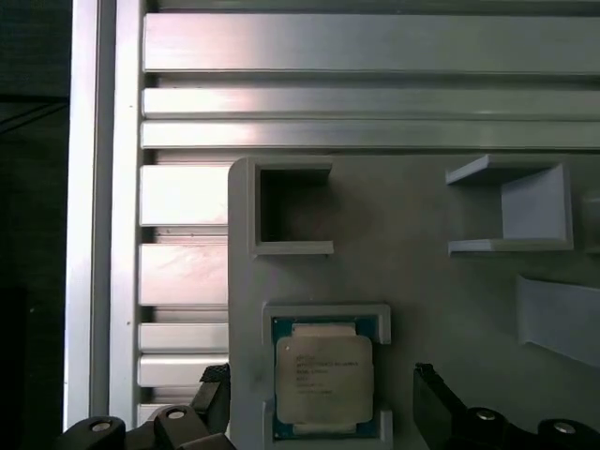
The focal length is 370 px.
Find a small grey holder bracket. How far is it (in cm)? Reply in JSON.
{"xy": [532, 182], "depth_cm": 16.0}
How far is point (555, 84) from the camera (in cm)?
19.5
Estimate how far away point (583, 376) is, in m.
0.18
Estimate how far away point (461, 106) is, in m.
0.19
